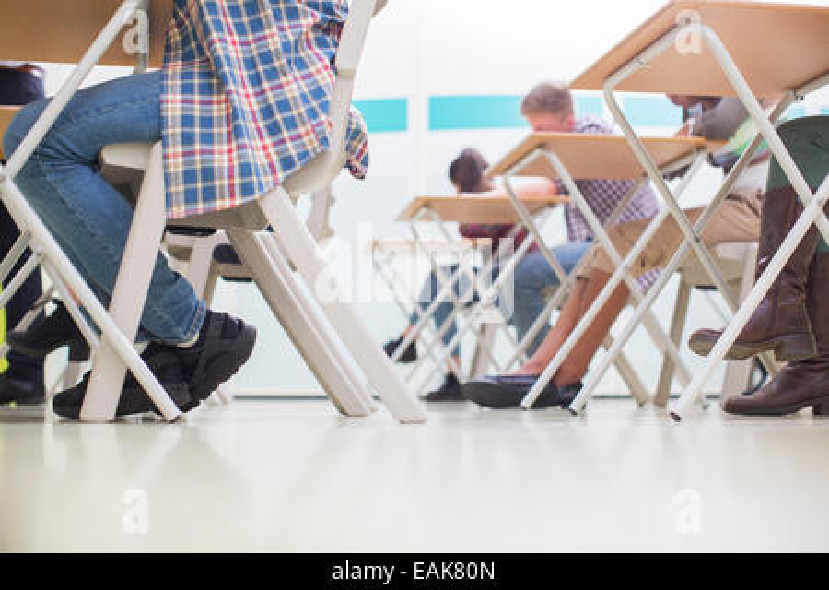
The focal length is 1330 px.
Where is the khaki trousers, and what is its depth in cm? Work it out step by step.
Location: (671, 235)
Edges: (583, 266), (759, 211)
Size in pixels = √((759 - 583)² + (266 - 211)²) = 184 px
Actual size ≈ 42.8 cm
Distance from the camera = focal length · actual size / size in pixels = 1330 · 42.8 / 184 = 309.4 cm
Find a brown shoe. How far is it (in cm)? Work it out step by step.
Location: (782, 294)
Edges: (759, 353), (796, 194)
Size in pixels = √((796 - 759)² + (353 - 194)²) = 163 px
Actual size ≈ 30.9 cm
Distance from the camera = focal length · actual size / size in pixels = 1330 · 30.9 / 163 = 252.1 cm
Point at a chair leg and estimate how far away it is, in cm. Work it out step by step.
Location: (129, 303)
Edges: (107, 421), (159, 144)
Size in pixels = √((159 - 107)² + (421 - 144)²) = 282 px
Actual size ≈ 48.8 cm
Distance from the camera = focal length · actual size / size in pixels = 1330 · 48.8 / 282 = 230.2 cm
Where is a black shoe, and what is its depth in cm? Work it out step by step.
Location: (133, 388)
Edges: (52, 408), (183, 375)
Size in pixels = √((183 - 52)² + (408 - 375)²) = 135 px
Actual size ≈ 24.3 cm
Distance from the camera = focal length · actual size / size in pixels = 1330 · 24.3 / 135 = 239.4 cm
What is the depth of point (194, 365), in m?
2.449
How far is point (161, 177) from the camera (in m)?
2.298
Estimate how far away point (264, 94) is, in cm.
232.7
